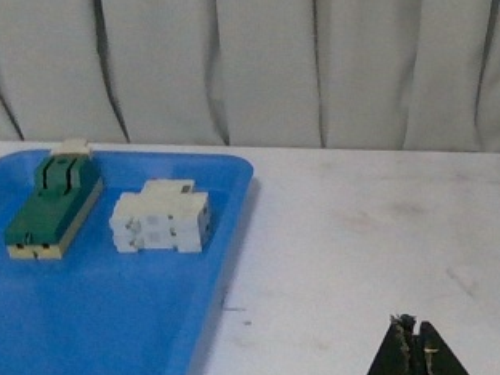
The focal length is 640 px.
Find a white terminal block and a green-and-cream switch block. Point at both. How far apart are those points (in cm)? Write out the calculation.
White terminal block: pixel (161, 221), depth: about 54.2 cm
Green-and-cream switch block: pixel (53, 209), depth: about 55.9 cm
Difference across the image: about 10.0 cm
Depth difference = 55.9 - 54.2 = 1.7 cm
Total distance = sqrt(difference across the image^2 + depth difference^2) = sqrt(10.0^2 + 1.7^2) = 10.1 cm
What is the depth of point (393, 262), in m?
0.551
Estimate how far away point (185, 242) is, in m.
0.551
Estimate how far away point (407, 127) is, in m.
0.709
